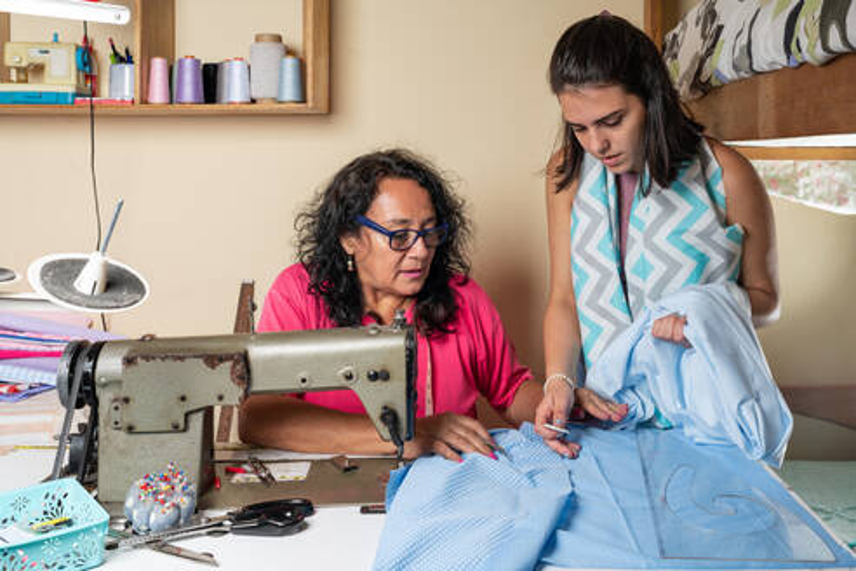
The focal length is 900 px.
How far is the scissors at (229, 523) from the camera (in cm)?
132.5
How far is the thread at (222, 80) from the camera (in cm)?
302.3
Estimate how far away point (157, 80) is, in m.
3.000
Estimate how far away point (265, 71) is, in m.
2.988
